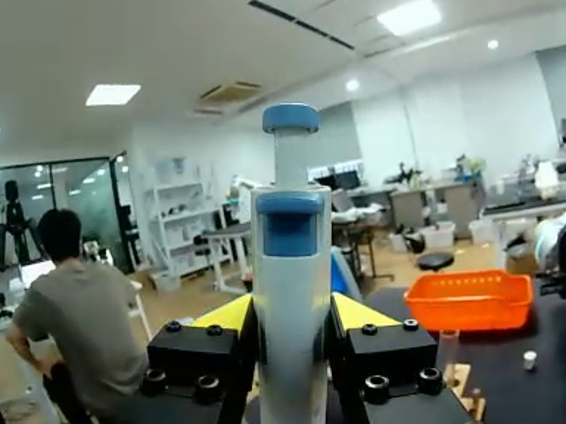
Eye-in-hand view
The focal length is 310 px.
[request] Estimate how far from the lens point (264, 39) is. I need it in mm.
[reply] 2815 millimetres.
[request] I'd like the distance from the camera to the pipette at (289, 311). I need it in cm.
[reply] 8.9 centimetres.
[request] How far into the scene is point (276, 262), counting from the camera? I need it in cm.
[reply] 8.9 centimetres.
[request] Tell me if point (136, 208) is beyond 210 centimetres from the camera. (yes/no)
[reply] Yes.
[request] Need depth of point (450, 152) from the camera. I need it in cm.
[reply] 460.5 centimetres.
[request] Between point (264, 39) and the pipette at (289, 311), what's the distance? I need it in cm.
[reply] 325.5 centimetres.
